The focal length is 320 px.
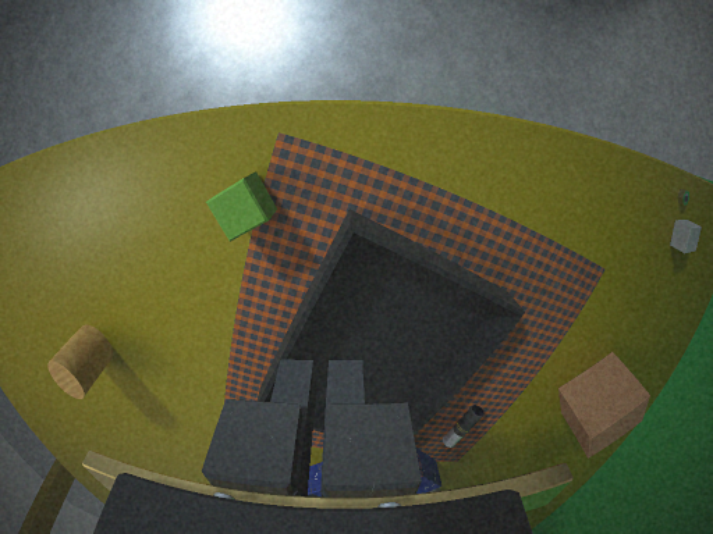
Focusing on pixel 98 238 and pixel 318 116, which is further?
pixel 98 238

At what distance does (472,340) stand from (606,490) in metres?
0.623

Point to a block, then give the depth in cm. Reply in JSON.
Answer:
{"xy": [243, 206], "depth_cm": 14.4}

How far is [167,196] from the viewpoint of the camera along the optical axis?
16.3cm

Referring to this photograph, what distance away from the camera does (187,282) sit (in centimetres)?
18.8

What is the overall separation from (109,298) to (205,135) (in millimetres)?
151

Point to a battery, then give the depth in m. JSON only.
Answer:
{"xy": [463, 426], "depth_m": 0.246}

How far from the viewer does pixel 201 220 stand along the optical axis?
0.562ft

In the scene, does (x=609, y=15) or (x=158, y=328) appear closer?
(x=158, y=328)

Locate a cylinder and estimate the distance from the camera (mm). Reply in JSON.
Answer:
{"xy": [81, 362], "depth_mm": 173}

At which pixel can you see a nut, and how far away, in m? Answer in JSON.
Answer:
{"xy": [683, 196], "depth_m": 0.164}

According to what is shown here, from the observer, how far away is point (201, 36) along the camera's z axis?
0.580m

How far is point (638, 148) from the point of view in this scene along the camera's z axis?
71.9 cm

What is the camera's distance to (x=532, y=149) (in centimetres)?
15.9

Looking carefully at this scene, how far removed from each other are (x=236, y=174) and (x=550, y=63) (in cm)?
92.1

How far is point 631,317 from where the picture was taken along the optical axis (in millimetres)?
223

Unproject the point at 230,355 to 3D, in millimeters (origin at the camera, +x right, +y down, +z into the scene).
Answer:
(-93, 65, 214)

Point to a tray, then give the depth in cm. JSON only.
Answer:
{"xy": [394, 320], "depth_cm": 20.2}

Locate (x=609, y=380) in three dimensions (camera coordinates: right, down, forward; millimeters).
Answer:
(243, 109, 220)

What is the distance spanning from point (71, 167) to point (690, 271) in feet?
1.876

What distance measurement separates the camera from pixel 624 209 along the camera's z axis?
0.578 feet

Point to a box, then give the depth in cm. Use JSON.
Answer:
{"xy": [603, 403], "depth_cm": 20.7}

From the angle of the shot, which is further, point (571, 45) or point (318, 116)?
point (571, 45)
